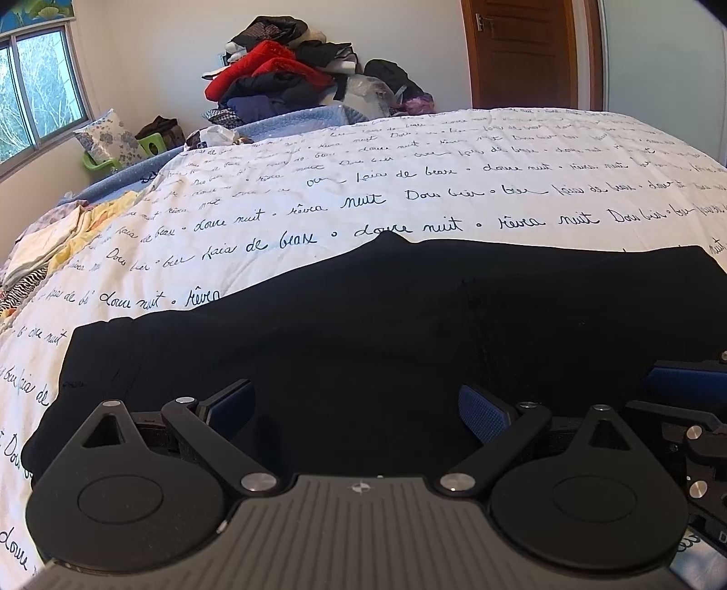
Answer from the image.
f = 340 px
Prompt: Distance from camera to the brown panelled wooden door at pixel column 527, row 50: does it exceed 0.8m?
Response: Yes

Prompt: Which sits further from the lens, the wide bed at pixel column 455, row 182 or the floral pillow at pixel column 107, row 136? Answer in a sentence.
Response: The floral pillow is the farther one.

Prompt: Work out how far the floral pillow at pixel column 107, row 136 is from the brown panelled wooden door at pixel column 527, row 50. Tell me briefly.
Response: Close to 2.90m.

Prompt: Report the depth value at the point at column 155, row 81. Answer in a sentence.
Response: The camera is 1.84m from the point at column 155, row 81.

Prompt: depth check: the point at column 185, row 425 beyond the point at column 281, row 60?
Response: No

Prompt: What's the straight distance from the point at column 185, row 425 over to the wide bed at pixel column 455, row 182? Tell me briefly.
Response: approx 0.34m

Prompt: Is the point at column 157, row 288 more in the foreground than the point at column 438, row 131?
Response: Yes

